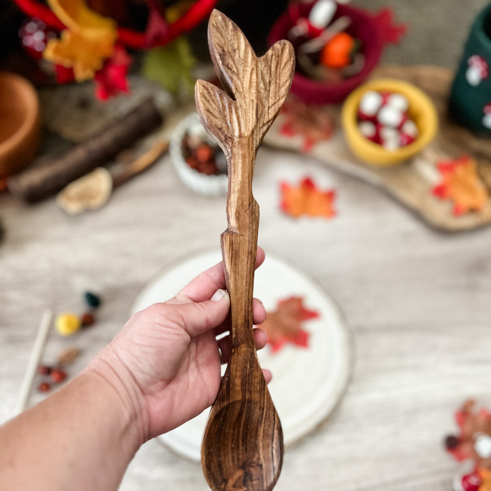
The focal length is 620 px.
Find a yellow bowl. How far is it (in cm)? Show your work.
Location: (416, 114)
Edge pixels: (345, 135), (435, 109)
Size in pixels = sqrt((435 - 345)^2 + (135 - 109)^2) = 94 px
True size ≈ 11.9 cm
Depth = focal length * true size / size in pixels = 620 * 11.9 / 94 = 78.5 cm
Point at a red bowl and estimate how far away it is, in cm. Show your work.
Location: (357, 30)
Edge pixels: (291, 88), (377, 22)
Size in pixels = sqrt((377 - 291)^2 + (88 - 22)^2) = 108 px
True size ≈ 13.8 cm
Depth = focal length * true size / size in pixels = 620 * 13.8 / 108 = 79.2 cm
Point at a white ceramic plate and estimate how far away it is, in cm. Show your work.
Location: (288, 366)
Edge pixels: (171, 267), (337, 401)
Size in pixels = sqrt((337 - 171)^2 + (401 - 267)^2) = 213 px
True size ≈ 25.1 cm
Depth = focal length * true size / size in pixels = 620 * 25.1 / 213 = 73.1 cm
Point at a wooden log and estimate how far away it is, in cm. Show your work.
Location: (84, 155)
Edge pixels: (15, 195), (159, 113)
Size in pixels = sqrt((159 - 15)^2 + (195 - 113)^2) = 166 px
True size ≈ 21.8 cm
Depth = focal length * true size / size in pixels = 620 * 21.8 / 166 = 81.4 cm
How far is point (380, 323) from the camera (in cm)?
76.3
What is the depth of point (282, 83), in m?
0.563
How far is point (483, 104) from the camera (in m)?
0.760
